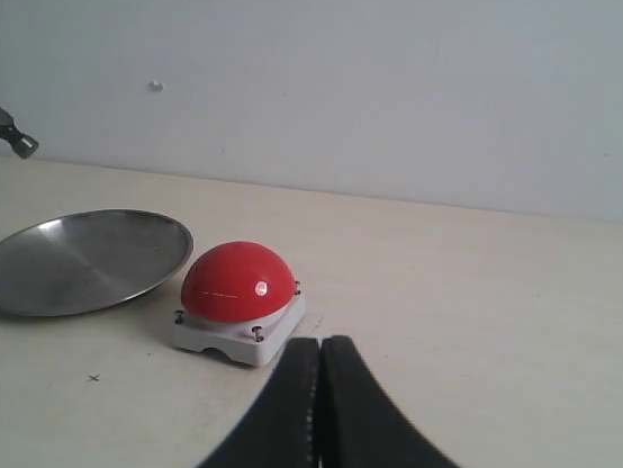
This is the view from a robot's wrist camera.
1. I'd like to know the distance between the red button at column 237, row 282 and the plate at column 80, row 259. Reply in plain English.
It's about 25.5 centimeters.
2. Give the depth of the plate at column 80, row 259 relative to the camera. Reply in plain English.
Close to 59.1 centimeters.
3. How far away does the red button at column 237, row 282 sit from the point where this was shot? Reply in plain English.
42.0 centimeters, roughly.
